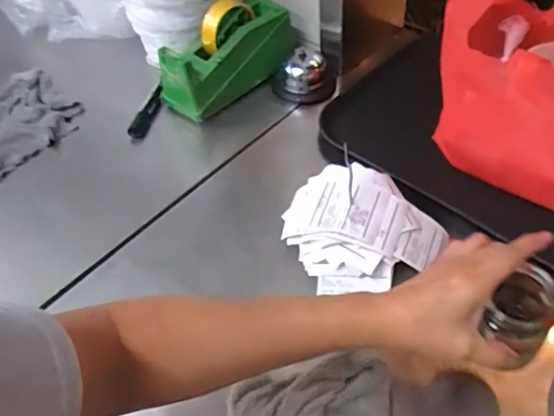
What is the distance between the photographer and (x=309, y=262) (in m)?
0.575

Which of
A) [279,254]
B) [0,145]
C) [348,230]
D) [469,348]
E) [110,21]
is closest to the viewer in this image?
[469,348]

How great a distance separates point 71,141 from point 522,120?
590mm

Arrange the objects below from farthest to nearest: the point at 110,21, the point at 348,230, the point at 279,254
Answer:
the point at 110,21 → the point at 279,254 → the point at 348,230

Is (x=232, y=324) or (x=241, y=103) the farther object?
(x=241, y=103)

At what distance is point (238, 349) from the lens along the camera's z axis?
0.394 meters

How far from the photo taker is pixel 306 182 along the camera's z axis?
635mm

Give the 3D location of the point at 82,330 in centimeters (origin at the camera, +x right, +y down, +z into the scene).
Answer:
(-12.1, 7.8, 35.5)

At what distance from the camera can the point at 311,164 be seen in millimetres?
660

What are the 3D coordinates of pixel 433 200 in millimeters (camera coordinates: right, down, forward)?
(198, -10, 641)

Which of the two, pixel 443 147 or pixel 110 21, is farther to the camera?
pixel 110 21

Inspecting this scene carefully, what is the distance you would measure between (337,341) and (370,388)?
0.104 metres

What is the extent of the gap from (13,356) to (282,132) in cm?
53.1

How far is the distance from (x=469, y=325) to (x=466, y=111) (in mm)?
282

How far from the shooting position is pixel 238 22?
2.505 feet

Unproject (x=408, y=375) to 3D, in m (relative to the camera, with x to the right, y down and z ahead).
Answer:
(0.129, 0.162, 0.500)

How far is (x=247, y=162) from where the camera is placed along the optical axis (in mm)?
700

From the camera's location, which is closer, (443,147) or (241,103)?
(443,147)

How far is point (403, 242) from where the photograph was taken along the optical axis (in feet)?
1.845

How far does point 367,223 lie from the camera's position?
565 mm

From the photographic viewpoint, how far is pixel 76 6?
0.897m

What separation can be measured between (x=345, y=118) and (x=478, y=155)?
218mm

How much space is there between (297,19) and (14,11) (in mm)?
499
